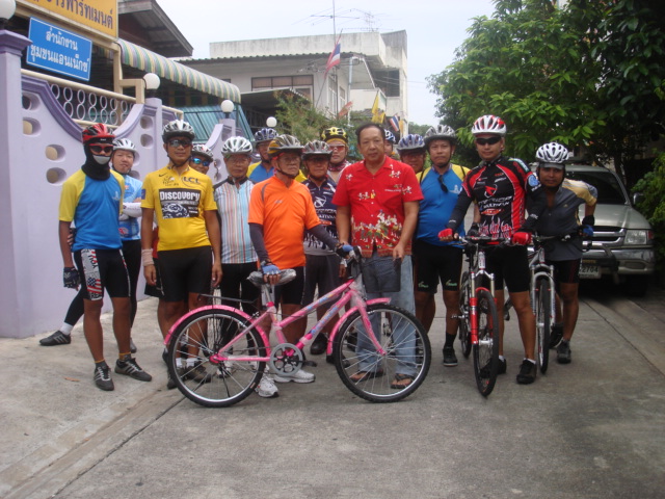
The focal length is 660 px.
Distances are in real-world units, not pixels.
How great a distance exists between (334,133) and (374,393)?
3.04m

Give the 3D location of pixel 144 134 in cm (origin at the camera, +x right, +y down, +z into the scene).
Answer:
(-260, -159, 916)

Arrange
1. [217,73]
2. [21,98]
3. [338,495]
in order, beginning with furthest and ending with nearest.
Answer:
[217,73], [21,98], [338,495]

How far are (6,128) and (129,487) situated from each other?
3.98m

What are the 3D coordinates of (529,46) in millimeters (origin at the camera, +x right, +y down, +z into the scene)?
(3502, -3613, 11766)

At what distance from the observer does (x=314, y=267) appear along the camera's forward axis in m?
6.23

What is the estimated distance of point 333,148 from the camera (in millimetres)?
6957

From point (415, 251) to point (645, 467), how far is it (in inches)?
104

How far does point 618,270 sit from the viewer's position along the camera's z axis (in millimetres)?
8734

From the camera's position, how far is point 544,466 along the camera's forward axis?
12.6 feet

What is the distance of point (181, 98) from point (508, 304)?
42.0ft

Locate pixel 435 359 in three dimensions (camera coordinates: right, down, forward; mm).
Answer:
(983, 1042, 6289)

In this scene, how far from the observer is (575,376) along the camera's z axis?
5633 millimetres

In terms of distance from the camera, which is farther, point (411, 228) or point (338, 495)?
point (411, 228)

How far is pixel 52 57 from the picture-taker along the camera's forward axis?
8555 mm

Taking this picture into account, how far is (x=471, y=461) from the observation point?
394 centimetres

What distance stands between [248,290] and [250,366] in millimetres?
1035

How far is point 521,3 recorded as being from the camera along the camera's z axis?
12977 millimetres

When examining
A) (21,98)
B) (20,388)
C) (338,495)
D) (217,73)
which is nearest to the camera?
(338,495)

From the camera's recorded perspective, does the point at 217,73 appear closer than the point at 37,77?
No

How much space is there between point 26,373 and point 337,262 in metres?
2.83

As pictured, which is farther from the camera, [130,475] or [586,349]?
[586,349]

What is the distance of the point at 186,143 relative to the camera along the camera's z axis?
5324mm
